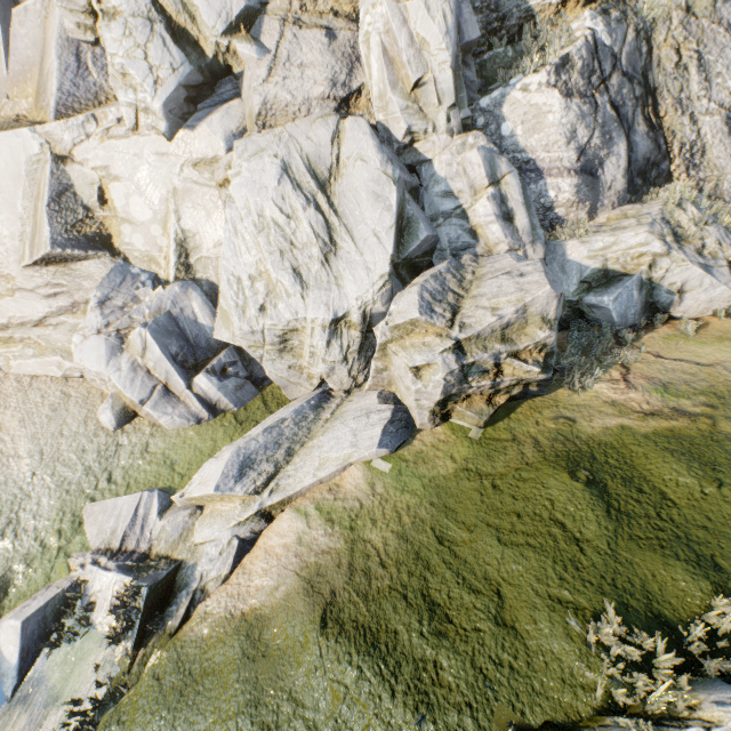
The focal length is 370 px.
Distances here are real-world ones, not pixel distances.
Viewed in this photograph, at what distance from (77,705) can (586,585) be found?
7.97m

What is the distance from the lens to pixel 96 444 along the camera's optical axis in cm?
927

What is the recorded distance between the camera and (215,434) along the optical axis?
9016 millimetres

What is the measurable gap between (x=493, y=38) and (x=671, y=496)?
423 inches

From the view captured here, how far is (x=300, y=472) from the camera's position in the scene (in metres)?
7.43

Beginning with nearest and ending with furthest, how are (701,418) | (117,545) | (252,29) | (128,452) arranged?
(701,418) → (117,545) → (128,452) → (252,29)

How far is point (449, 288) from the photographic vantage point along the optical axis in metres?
7.21

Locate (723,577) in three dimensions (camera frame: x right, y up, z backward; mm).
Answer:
(4370, -2586, -4461)

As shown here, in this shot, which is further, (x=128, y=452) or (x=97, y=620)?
(x=128, y=452)

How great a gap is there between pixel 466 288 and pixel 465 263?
923 mm

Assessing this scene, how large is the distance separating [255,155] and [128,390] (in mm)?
6793

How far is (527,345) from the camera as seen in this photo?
6.61m

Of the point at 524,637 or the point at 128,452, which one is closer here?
the point at 524,637

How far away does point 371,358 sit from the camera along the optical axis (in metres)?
8.45

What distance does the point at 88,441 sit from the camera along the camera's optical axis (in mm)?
9359

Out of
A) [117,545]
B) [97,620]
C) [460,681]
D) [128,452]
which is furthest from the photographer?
[128,452]

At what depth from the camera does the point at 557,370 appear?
297 inches

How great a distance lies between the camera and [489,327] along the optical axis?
6.43 m

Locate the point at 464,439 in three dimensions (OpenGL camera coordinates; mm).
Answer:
(1911, -1425, -7070)

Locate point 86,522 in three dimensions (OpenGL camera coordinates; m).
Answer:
(-6.13, -3.45, -8.02)

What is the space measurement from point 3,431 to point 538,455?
13.1 metres

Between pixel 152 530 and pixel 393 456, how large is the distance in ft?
17.2

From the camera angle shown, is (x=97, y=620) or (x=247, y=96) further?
(x=247, y=96)
